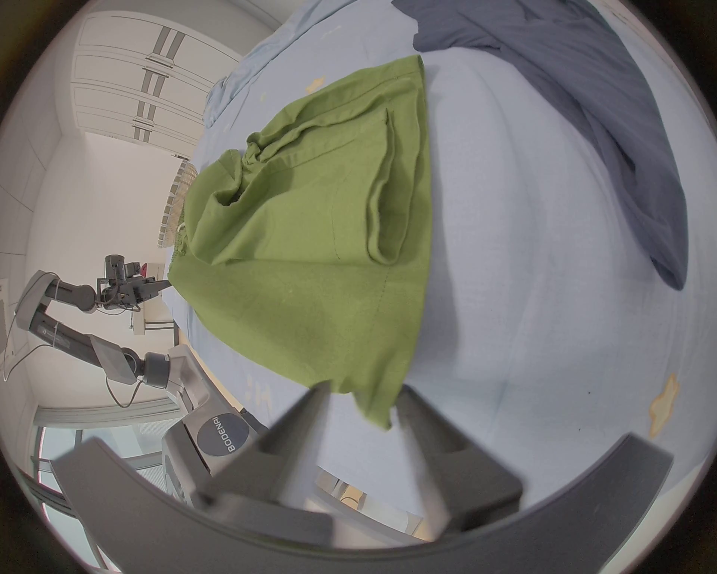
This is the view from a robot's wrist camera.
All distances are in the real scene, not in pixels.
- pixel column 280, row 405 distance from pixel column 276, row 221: 15.9cm
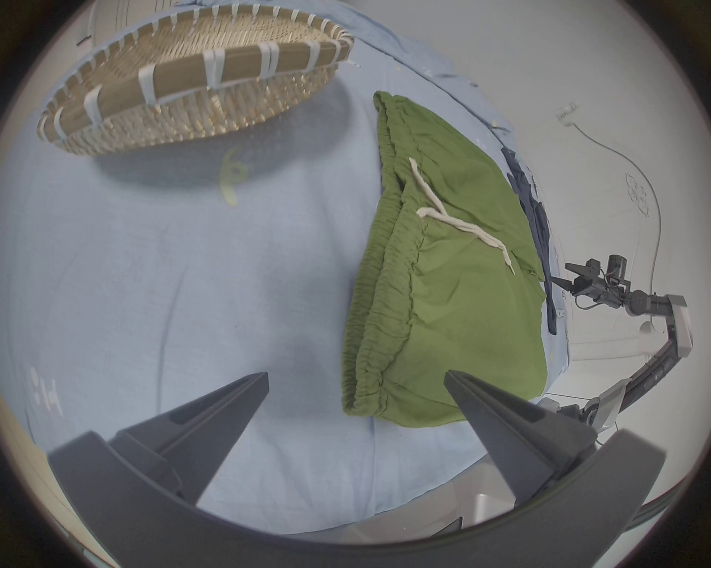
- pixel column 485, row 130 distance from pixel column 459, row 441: 89.3cm
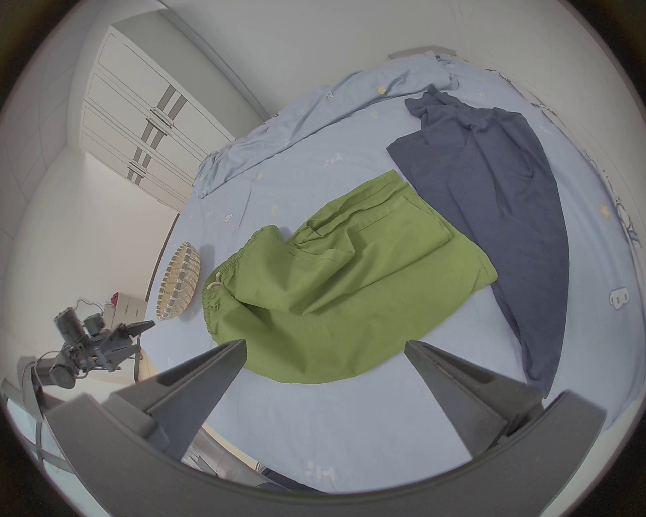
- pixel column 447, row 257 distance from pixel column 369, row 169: 24.7cm
